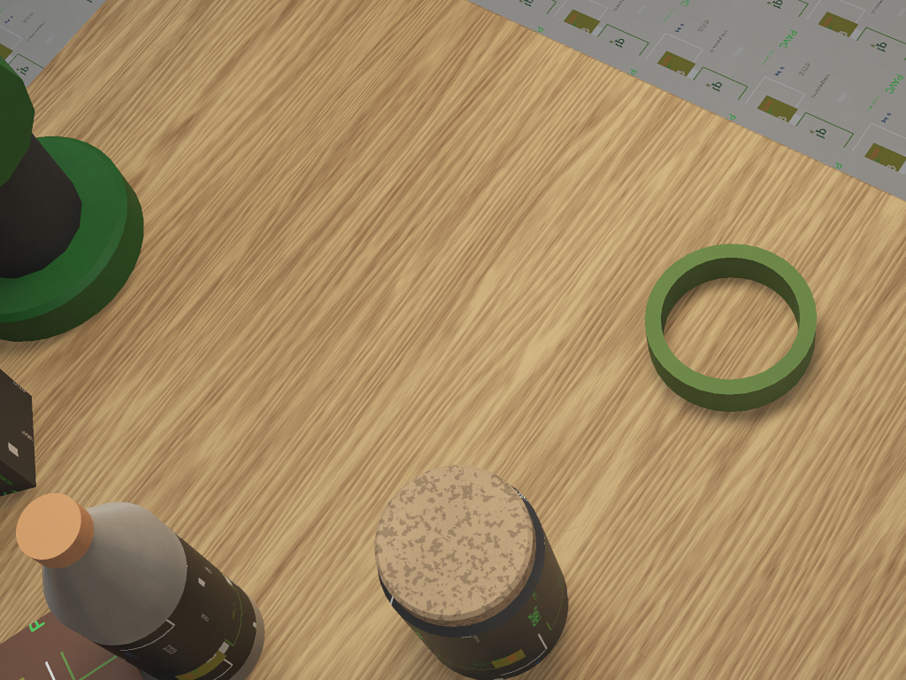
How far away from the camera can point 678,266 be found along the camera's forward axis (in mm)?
787

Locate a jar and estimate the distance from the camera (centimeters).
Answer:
(472,572), 63.4 centimeters

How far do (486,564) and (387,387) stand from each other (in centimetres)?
20.5

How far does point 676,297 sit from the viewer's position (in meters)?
0.80

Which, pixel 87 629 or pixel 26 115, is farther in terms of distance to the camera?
pixel 26 115

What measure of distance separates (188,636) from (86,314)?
10.70 inches

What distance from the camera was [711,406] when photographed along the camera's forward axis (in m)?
0.77

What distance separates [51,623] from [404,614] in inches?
8.79

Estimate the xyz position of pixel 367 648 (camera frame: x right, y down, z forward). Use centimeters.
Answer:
(-4.6, 16.8, 74.9)

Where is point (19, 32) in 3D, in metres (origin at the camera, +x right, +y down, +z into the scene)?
(-0.661, -0.468, 2.101)

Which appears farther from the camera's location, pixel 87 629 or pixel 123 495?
pixel 123 495

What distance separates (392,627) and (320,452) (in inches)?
4.52

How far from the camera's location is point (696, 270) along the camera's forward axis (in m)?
0.79

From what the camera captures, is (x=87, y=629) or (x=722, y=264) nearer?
(x=87, y=629)

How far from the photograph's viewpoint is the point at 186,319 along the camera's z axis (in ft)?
2.84

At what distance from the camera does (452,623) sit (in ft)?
2.08

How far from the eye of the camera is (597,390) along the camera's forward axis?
2.590ft

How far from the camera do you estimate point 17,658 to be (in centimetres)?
74.8
